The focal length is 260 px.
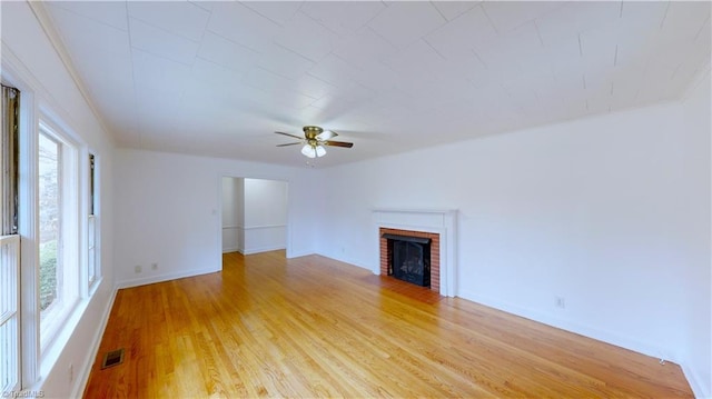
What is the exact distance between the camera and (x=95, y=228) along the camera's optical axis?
9.78 feet

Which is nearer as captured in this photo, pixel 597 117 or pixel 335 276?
pixel 597 117

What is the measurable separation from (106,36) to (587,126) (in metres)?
4.01

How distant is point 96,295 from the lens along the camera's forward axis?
8.75ft

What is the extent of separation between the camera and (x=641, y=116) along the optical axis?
98.2 inches

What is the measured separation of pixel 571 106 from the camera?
245 cm

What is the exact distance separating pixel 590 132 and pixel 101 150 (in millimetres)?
5356

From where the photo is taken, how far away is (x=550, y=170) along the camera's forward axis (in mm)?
3061

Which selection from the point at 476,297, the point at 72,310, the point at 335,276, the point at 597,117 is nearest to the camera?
the point at 72,310

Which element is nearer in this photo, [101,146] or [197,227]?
[101,146]

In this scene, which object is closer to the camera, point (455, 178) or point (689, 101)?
point (689, 101)

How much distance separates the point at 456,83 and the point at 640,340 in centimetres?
298

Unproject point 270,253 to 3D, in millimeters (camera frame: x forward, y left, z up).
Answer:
(7031, 2263, -1450)

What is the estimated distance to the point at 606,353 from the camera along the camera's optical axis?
2.47 m

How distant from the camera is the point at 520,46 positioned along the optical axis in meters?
1.51

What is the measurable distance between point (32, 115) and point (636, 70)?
3536 mm

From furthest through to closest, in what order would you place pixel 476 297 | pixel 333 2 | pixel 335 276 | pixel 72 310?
pixel 335 276 → pixel 476 297 → pixel 72 310 → pixel 333 2

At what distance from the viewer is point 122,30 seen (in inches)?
53.2

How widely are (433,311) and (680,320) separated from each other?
2.18m

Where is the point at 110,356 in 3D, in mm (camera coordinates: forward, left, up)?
(2430, 2254, -1441)

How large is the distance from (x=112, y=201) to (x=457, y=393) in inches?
205

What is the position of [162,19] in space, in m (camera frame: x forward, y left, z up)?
(1.27, 0.93, 0.87)

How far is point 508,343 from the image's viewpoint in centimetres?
265
